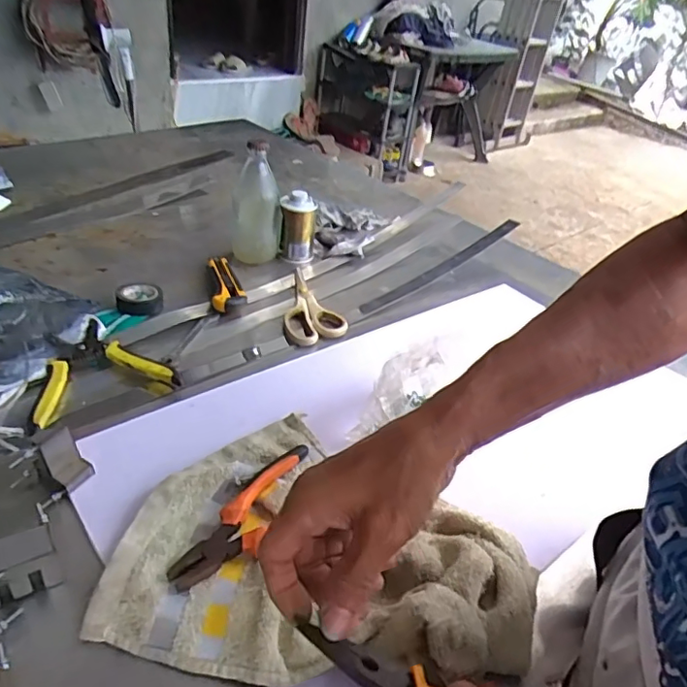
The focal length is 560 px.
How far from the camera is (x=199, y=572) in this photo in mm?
411

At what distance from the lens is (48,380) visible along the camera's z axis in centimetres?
56.4

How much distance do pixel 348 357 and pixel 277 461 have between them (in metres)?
0.20

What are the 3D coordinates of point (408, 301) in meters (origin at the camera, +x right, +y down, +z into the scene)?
(0.090, -0.059, 0.781)

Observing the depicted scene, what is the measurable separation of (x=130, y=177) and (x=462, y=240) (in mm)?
620

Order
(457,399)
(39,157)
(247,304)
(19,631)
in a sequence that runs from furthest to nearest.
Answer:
1. (39,157)
2. (247,304)
3. (19,631)
4. (457,399)

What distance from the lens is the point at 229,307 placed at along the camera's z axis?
703 mm

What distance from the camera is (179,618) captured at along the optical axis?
0.39m

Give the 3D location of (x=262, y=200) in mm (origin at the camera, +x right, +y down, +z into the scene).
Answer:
(-116, -205, 801)

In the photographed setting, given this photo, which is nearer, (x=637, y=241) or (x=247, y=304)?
(x=637, y=241)

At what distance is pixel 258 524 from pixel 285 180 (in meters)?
0.85

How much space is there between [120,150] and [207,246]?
1.525 ft

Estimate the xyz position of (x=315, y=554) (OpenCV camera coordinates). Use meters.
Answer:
(-0.016, 0.125, 0.332)

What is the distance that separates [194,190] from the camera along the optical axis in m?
1.02

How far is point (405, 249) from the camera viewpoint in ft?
2.94

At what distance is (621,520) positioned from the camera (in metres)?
0.42

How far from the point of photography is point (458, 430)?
31.5cm

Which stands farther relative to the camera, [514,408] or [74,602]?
[74,602]

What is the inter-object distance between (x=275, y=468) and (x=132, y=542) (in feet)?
0.41

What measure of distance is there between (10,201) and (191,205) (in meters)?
0.28

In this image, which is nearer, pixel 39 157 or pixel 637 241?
pixel 637 241

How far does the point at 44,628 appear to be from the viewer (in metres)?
0.38

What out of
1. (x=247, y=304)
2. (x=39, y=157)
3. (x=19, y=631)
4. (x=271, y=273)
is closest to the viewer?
(x=19, y=631)
